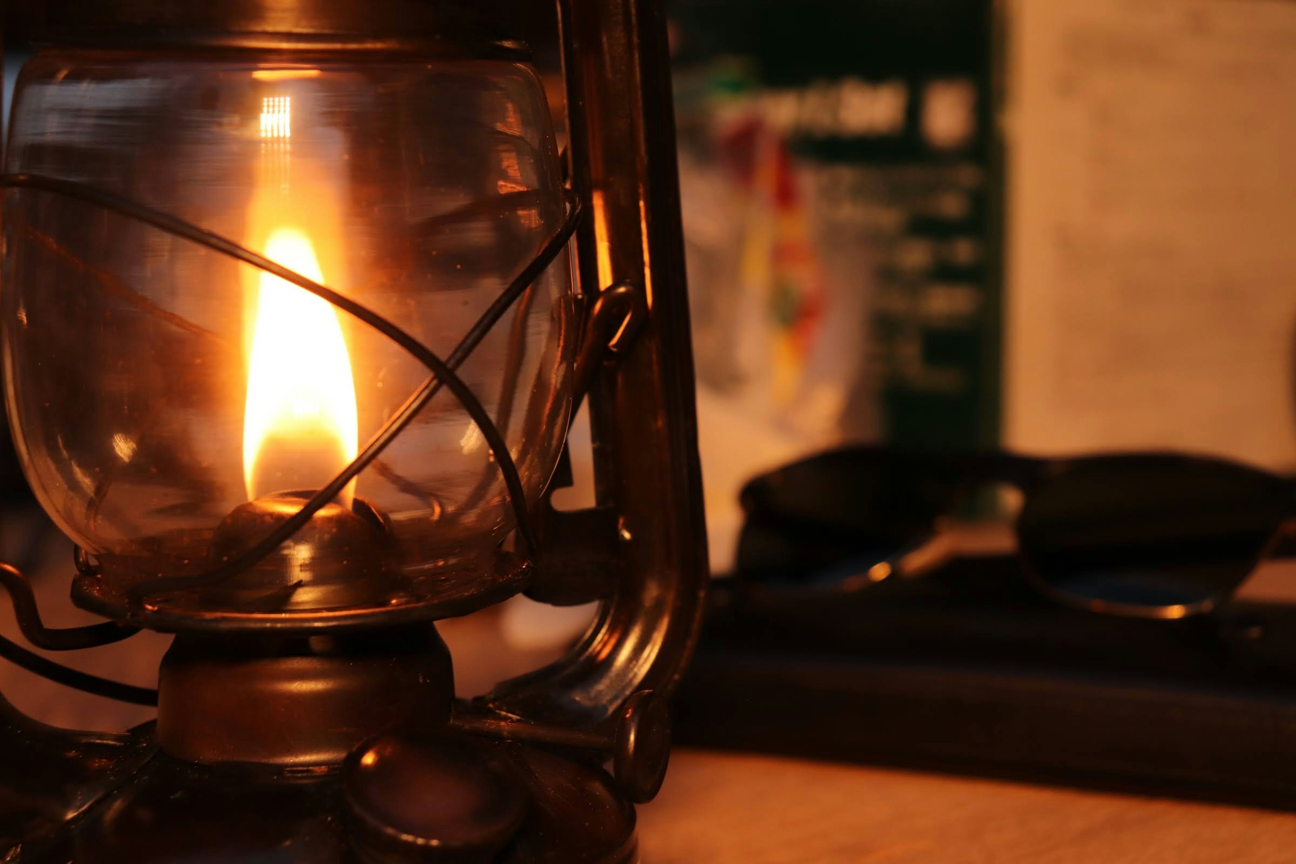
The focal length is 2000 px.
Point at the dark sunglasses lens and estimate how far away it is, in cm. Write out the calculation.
Position in the image: (1150, 531)
Opposite edges: (1020, 539), (1285, 516)
Size in the image = √((1285 − 1020)² + (539 − 516)²) = 266 px
Real size ≈ 5.6 cm
Depth = focal length × real size / size in the image = 2000 × 5.6 / 266 = 42.1 cm
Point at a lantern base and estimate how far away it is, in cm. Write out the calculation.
Position in the image: (297, 695)
Opposite edges: (160, 710), (453, 676)
Size in the image = √((453 − 160)² + (710 − 676)²) = 295 px
Real size ≈ 3.8 cm
Depth = focal length × real size / size in the image = 2000 × 3.8 / 295 = 25.8 cm
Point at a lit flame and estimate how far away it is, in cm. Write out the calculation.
Position in the image: (296, 383)
Opposite edges: (291, 228), (301, 487)
Size in the image = √((301 − 291)² + (487 − 228)²) = 259 px
Real size ≈ 3.4 cm
Depth = focal length × real size / size in the image = 2000 × 3.4 / 259 = 26.3 cm
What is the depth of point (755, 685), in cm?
36.6
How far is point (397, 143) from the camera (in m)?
0.260
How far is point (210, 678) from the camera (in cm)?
26.0
